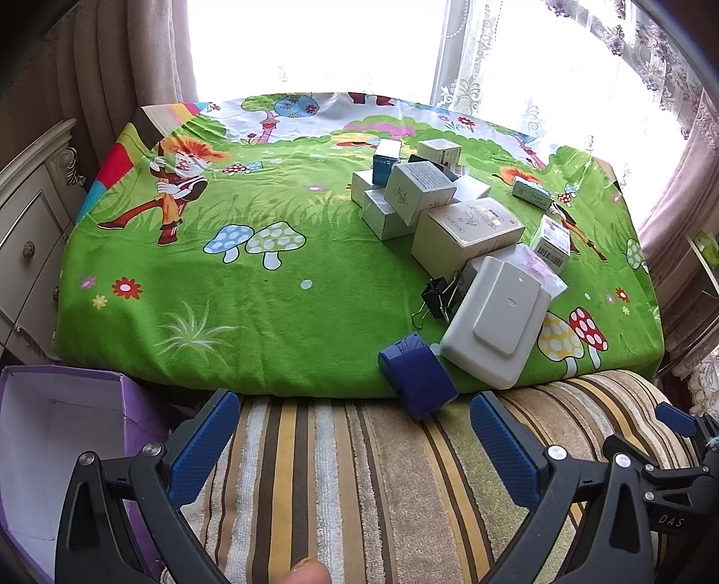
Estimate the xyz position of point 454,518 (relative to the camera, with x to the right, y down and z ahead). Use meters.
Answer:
(0.052, 0.108, 0.107)

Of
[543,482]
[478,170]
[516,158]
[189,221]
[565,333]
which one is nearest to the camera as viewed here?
[543,482]

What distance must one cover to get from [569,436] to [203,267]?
1.020 ft

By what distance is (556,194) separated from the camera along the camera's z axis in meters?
0.377

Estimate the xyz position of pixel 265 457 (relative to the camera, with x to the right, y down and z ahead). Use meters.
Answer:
(-0.050, 0.083, 0.134)

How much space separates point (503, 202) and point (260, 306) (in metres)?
0.339

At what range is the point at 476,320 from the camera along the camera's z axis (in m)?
0.168

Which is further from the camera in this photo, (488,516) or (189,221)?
(189,221)

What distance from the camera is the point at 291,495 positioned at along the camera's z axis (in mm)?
120

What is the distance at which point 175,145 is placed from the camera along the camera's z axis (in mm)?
319

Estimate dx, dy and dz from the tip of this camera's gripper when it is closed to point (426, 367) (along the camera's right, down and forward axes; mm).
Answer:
(42, -2, 24)

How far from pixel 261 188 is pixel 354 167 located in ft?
0.420

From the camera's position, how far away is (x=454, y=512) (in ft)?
0.361

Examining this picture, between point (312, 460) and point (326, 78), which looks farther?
point (326, 78)

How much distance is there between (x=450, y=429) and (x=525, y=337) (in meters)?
0.080

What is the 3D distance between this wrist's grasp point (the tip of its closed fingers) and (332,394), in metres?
0.043

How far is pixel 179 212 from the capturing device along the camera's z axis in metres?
0.272

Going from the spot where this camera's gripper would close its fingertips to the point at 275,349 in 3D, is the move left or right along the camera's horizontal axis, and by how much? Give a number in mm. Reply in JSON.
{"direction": "left", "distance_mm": 51}

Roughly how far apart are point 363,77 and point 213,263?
0.555 metres

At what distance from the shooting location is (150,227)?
0.252m

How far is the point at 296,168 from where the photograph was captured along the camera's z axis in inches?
13.25

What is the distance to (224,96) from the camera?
43.1 cm

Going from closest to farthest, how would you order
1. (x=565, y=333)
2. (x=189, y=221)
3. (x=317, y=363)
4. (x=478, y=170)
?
1. (x=317, y=363)
2. (x=565, y=333)
3. (x=189, y=221)
4. (x=478, y=170)

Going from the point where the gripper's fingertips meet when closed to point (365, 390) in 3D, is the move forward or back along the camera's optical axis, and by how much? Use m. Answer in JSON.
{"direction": "forward", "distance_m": 0.037}

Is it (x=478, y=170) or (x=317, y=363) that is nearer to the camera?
(x=317, y=363)

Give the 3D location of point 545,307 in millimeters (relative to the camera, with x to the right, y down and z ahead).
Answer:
(140, -2, 167)

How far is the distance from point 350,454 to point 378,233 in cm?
18.7
